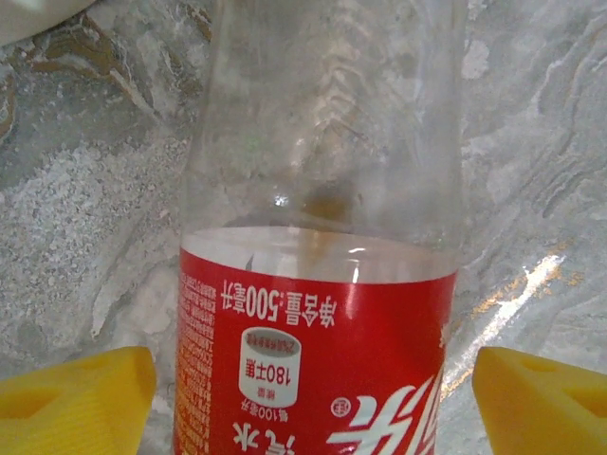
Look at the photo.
point (512, 318) depth estimate (meters): 0.118
real distance point (542, 366) to the red label located at (313, 323) (meters): 0.054
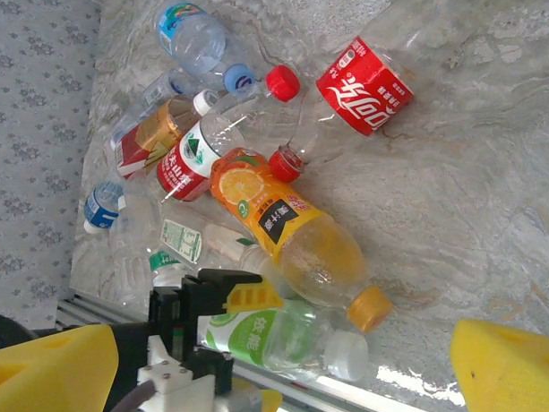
the red wrap label located at (364, 85) depth estimate (meters): 0.242
real distance point (488, 72) to point (156, 61) (meters): 0.508
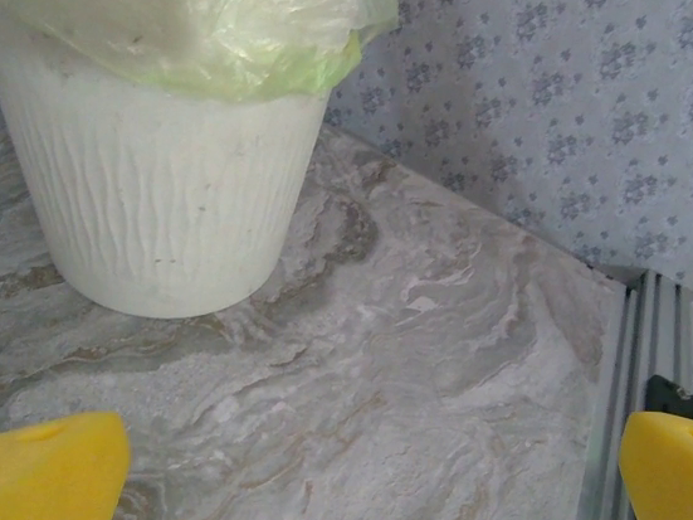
point (60, 460) depth estimate (meters): 0.077
real distance the aluminium rail located at (611, 392) to the bin located at (145, 178) (meters): 0.496
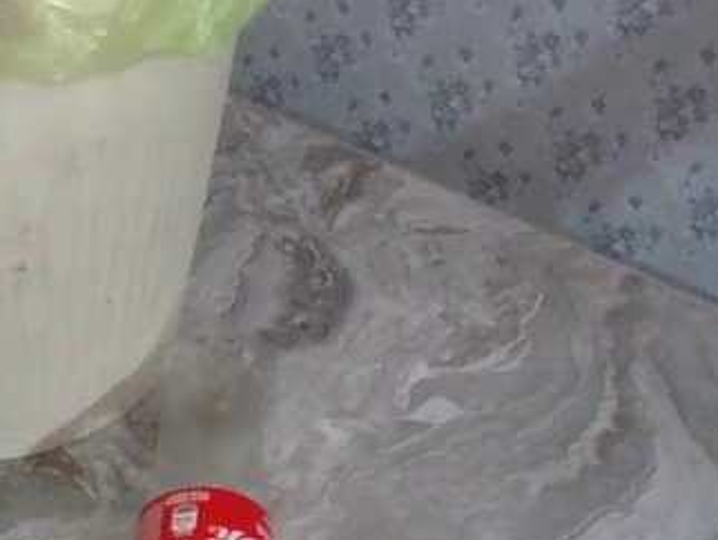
the marble tabletop located at (513, 378) depth estimate (meters): 0.565
real distance point (687, 166) to the marble tabletop located at (513, 378) (meters): 0.259
